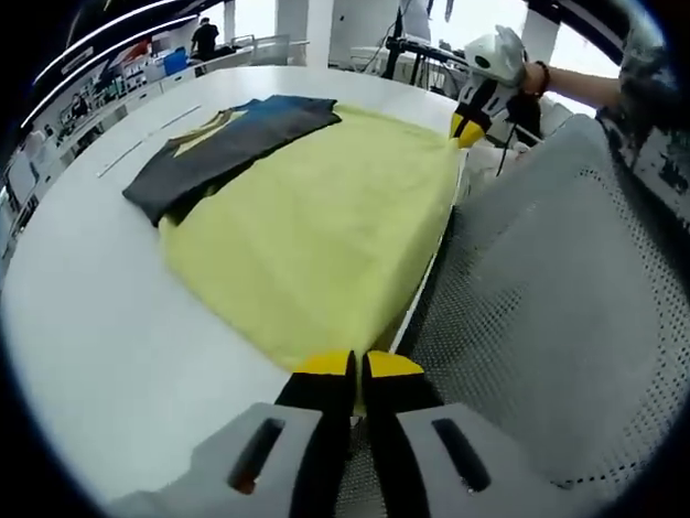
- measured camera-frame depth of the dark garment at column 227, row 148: 23.7cm.
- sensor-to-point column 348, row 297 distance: 14.3cm.
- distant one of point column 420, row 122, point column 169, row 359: Point column 420, row 122.
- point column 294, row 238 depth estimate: 16.7cm.
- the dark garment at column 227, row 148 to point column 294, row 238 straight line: 17.6cm.
